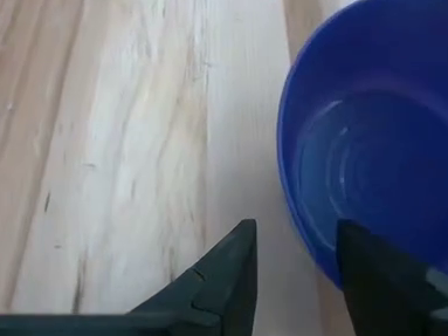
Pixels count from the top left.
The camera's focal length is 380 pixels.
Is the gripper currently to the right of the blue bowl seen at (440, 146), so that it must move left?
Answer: No.
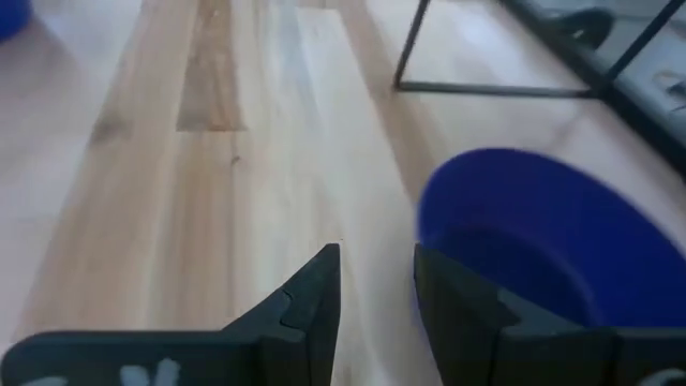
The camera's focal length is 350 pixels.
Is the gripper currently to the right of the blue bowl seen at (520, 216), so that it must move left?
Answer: No.
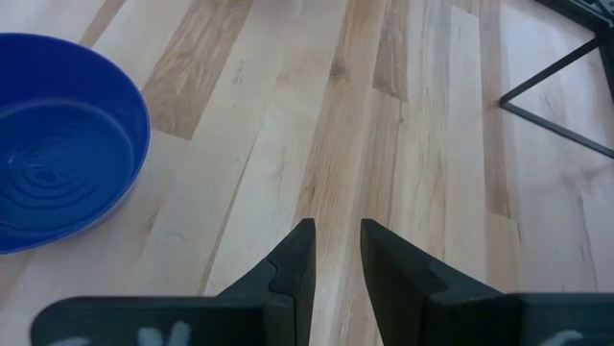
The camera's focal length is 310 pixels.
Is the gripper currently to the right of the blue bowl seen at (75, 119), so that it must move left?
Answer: Yes.
